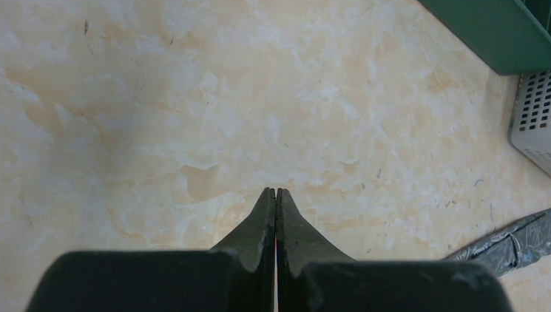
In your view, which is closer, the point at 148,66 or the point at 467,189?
the point at 148,66

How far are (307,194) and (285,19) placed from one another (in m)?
0.160

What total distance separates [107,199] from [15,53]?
0.106 m

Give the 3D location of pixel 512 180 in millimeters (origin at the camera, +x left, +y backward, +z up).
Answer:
(-355, -473, -37)

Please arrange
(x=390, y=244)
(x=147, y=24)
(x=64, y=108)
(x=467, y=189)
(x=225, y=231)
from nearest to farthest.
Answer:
(x=64, y=108) → (x=147, y=24) → (x=225, y=231) → (x=390, y=244) → (x=467, y=189)

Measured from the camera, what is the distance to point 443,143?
39.4cm

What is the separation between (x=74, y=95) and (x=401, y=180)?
0.319 meters

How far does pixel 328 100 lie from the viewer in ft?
1.013

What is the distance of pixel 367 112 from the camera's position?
0.333m

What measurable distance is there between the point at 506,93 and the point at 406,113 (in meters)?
0.226

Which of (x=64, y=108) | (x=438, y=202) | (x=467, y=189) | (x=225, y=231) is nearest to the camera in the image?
(x=64, y=108)

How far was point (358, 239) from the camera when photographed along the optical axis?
1.067 ft

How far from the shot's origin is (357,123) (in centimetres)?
32.7

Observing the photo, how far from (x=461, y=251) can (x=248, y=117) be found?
0.328m

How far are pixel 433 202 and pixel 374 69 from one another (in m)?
0.177

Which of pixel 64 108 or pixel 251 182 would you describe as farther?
pixel 251 182

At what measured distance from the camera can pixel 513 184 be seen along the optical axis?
474mm

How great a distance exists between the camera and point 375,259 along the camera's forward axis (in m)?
0.336

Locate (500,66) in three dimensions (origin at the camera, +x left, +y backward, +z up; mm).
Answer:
(-311, -436, 123)

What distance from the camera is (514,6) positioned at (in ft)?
1.067

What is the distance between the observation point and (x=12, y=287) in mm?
193

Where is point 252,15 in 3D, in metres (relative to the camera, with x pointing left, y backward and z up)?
(0.020, -0.271, 0.120)

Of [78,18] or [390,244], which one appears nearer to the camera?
[78,18]
